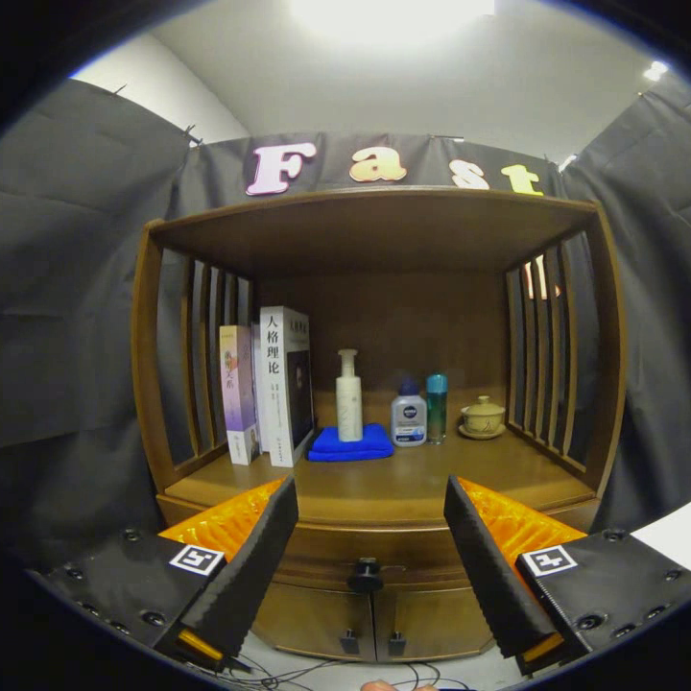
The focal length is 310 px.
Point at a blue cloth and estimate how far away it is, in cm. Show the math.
Position in the image: (373, 447)
Opposite edges: (312, 445), (389, 440)
Apparent span = √((389 - 312)² + (445 - 440)²) = 77 px
True span ≈ 12.1 cm
Depth = focal length × true span / apparent span = 310 × 12.1 / 77 = 48.7 cm
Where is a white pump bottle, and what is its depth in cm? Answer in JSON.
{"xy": [347, 382], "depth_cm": 52.4}
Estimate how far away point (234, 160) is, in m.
0.980
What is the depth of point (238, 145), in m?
0.989
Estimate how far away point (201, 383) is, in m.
0.435
